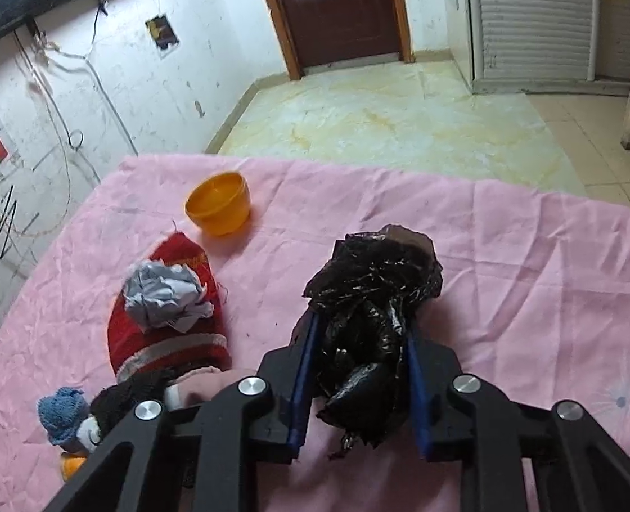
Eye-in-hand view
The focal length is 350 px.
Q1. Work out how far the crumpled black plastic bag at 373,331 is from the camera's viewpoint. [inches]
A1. 3.9

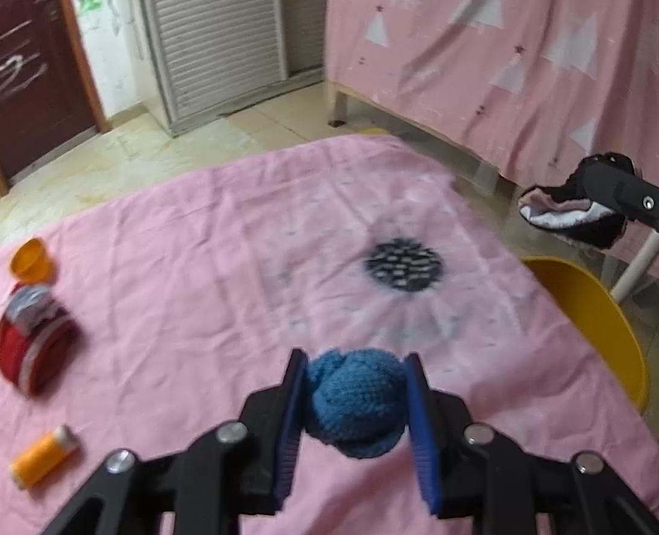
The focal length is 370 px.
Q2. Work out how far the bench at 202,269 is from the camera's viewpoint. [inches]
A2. 9.7

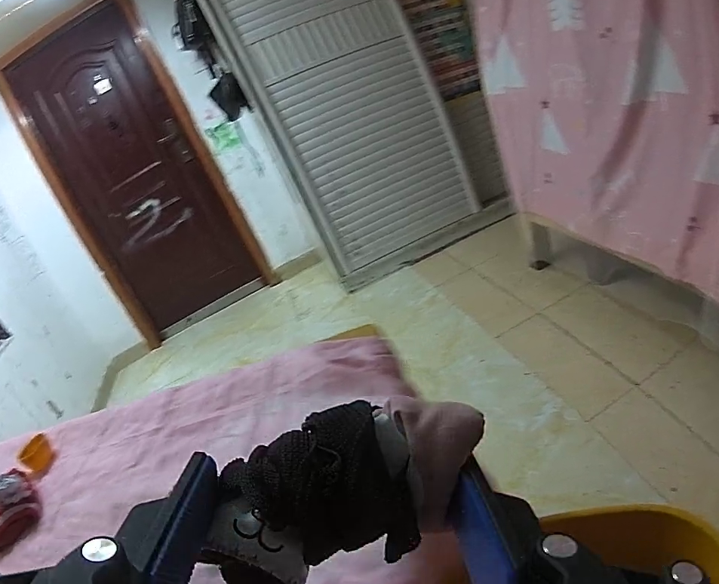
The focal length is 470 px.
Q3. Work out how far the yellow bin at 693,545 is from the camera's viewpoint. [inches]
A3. 8.4

